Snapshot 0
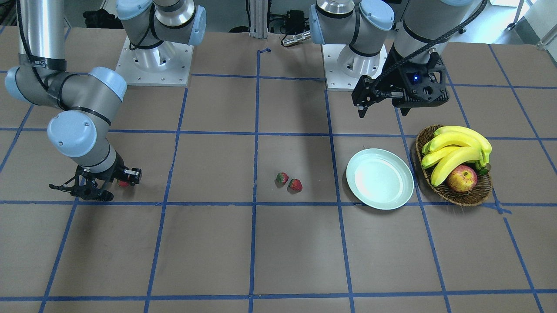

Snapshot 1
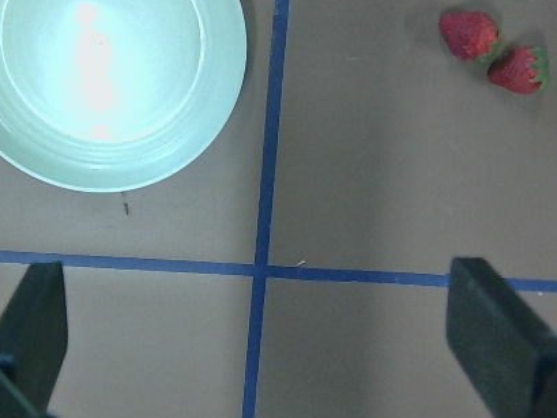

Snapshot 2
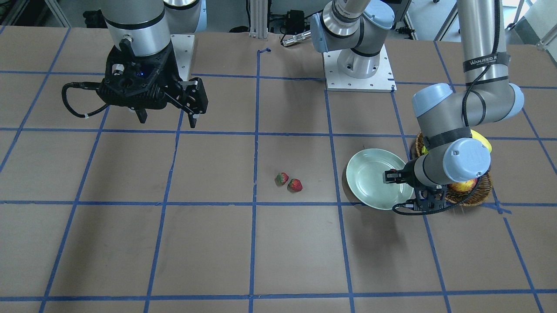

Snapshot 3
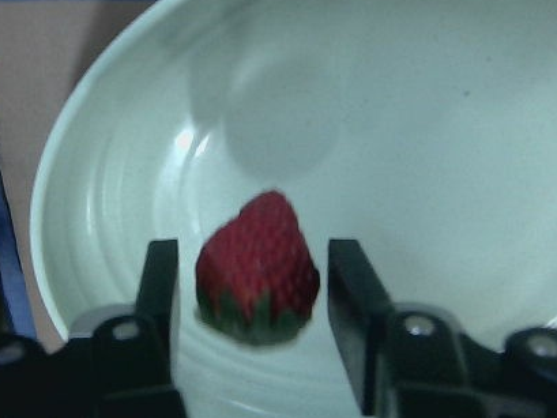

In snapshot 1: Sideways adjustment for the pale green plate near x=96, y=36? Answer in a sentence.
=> The lateral offset of the pale green plate near x=96, y=36 from the gripper fingertips is 9.4 cm left.
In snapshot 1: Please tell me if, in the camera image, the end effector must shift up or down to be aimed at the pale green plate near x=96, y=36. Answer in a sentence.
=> In the wrist camera image, pointing straight at the pale green plate near x=96, y=36 requires the gripper to move up.
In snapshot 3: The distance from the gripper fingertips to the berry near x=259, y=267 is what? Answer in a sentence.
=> The distance from the fingertips to the berry near x=259, y=267 is 1.9 cm.
